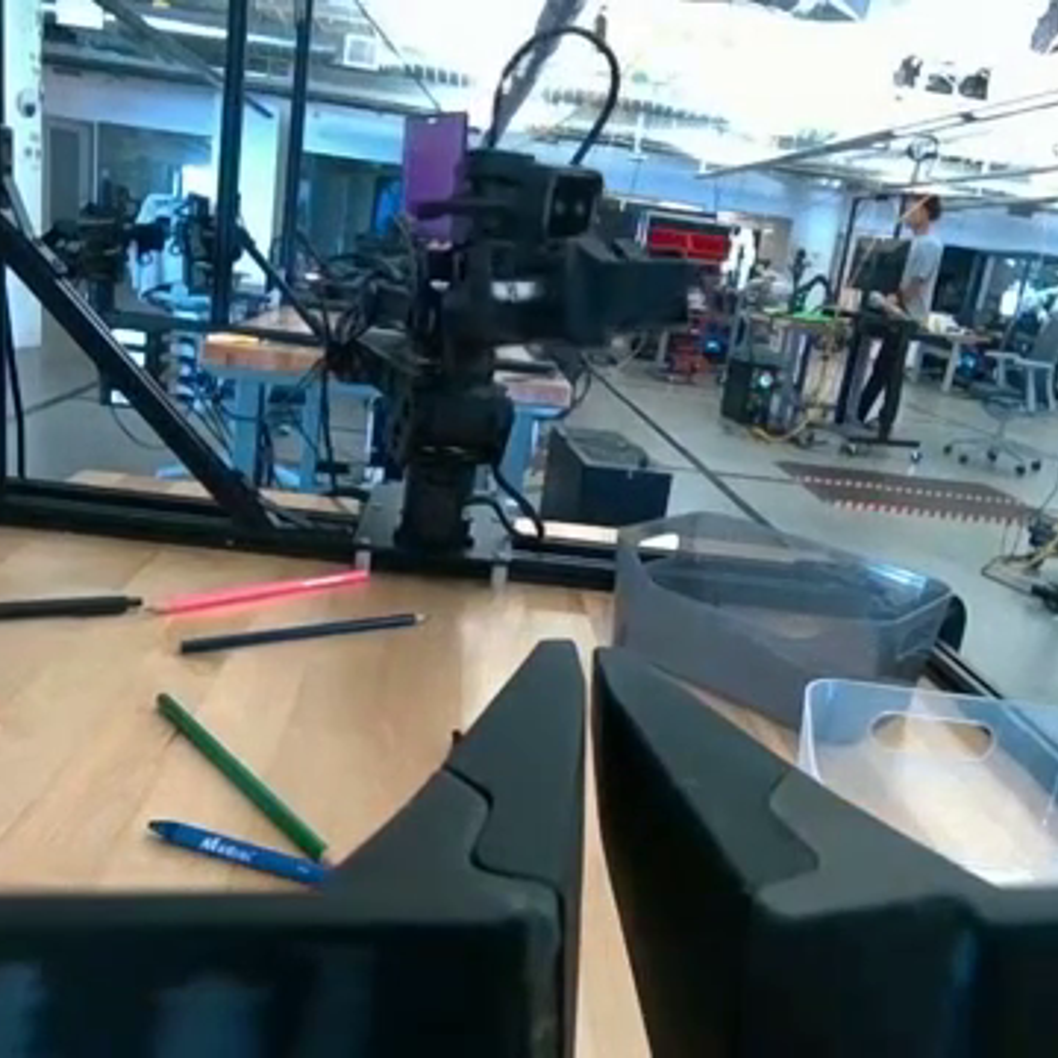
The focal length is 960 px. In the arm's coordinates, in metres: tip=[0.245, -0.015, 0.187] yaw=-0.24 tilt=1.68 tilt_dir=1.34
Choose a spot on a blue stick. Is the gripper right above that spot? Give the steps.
Blue stick: pixel (233, 853)
Going straight down, the gripper lands: below the picture
Offset right in the picture: about -0.097 m
Offset up in the picture: about 0.245 m
Picture right, in the arm's axes = (cos(yaw), sin(yaw)) = (cos(-0.24), sin(-0.24)) = (0.971, -0.238)
Picture up, in the arm's axes = (-sin(yaw), cos(yaw)) = (0.238, 0.971)
Move = offset right * picture right + offset up * picture up = -0.097 * (0.971, -0.238) + 0.245 * (0.238, 0.971) = (-0.036, 0.261) m
Target = tip + move = (0.245, -0.015) + (-0.036, 0.261) = (0.209, 0.246) m
Distance to move = sqrt((-0.036)^2 + 0.261^2) = 0.263 m
Lined up (within 0.02 m)? 0.263 >= 0.02, so no
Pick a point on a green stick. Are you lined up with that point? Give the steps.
Green stick: pixel (239, 774)
Going straight down, the gripper lands: below the picture
Offset right in the picture: about -0.110 m
Offset up in the picture: about 0.303 m
Picture right, in the arm's axes = (cos(yaw), sin(yaw)) = (cos(-0.24), sin(-0.24)) = (0.971, -0.238)
Picture up, in the arm's axes = (-sin(yaw), cos(yaw)) = (0.238, 0.971)
Move = offset right * picture right + offset up * picture up = -0.110 * (0.971, -0.238) + 0.303 * (0.238, 0.971) = (-0.035, 0.320) m
Target = tip + move = (0.245, -0.015) + (-0.035, 0.320) = (0.210, 0.305) m
Distance to move = sqrt((-0.035)^2 + 0.320^2) = 0.322 m
Lined up (within 0.02 m)? 0.322 >= 0.02, so no
